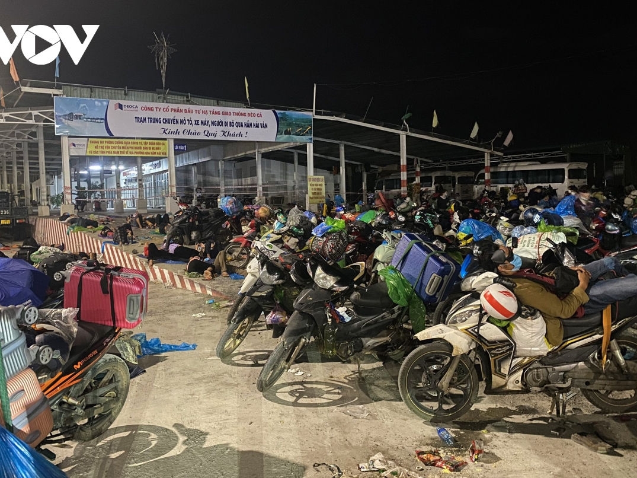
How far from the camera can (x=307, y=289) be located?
431 centimetres

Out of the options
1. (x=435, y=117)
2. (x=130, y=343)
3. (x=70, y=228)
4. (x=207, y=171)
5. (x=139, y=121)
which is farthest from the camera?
(x=207, y=171)

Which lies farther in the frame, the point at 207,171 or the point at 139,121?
the point at 207,171

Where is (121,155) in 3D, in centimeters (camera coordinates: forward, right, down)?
(2255, -912, -389)

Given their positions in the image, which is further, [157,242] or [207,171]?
[207,171]

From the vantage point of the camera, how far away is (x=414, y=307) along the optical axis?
15.2ft

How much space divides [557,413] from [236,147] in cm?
2843

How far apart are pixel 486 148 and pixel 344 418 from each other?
2744cm

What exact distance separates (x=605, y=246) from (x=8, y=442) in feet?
22.7

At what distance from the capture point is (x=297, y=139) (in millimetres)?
22537

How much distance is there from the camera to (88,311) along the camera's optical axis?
3291mm

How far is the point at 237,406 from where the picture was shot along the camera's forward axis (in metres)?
4.02

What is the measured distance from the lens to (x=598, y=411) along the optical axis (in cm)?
382

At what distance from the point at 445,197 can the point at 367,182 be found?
1892 centimetres

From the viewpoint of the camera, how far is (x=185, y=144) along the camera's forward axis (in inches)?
1152

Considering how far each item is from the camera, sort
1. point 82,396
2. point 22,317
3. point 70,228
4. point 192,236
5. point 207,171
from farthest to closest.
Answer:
point 207,171, point 70,228, point 192,236, point 82,396, point 22,317

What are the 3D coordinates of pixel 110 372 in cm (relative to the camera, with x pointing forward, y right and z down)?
(339, -145, 93)

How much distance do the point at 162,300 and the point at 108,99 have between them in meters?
12.8

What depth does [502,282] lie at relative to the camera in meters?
3.59

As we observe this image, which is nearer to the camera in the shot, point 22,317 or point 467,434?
point 22,317

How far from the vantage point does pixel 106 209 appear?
2994cm

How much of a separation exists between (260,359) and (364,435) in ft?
6.25

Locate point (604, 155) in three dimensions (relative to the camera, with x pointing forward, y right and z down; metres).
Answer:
(30.66, 17.82, -5.22)
